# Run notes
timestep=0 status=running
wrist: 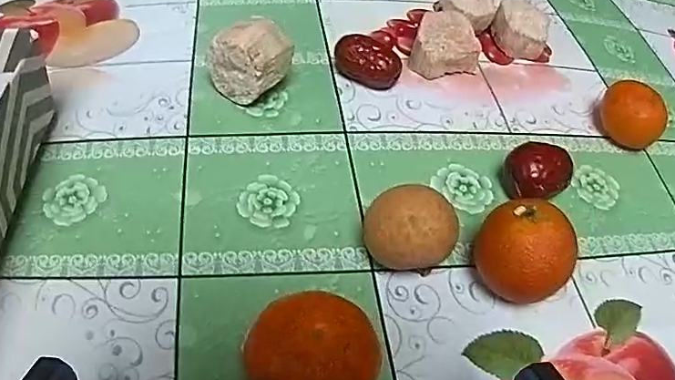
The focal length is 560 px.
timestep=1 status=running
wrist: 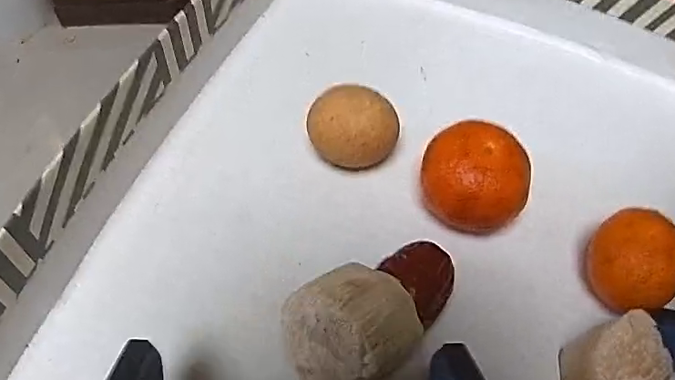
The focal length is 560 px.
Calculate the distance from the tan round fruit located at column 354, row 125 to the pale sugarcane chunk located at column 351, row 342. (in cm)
6.9 cm
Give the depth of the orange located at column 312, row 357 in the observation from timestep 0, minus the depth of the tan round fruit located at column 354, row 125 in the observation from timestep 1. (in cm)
-3.8 cm
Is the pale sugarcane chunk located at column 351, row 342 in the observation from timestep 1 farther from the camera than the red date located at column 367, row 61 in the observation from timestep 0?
No
